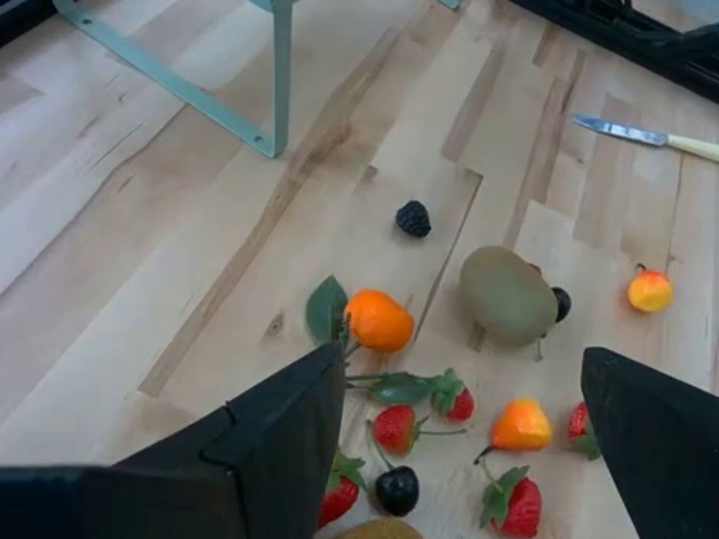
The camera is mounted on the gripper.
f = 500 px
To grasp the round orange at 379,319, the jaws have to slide left.
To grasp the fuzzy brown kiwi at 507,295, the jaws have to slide right.
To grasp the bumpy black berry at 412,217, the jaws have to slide left.
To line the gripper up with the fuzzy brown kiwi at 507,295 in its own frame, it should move 4 cm right and 6 cm down.
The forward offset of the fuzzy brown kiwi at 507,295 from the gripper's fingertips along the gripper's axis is 19 cm.
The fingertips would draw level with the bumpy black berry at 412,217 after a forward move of 25 cm.
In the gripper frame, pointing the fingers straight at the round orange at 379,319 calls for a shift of 3 cm left and 6 cm down.
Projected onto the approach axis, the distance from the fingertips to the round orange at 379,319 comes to 16 cm.
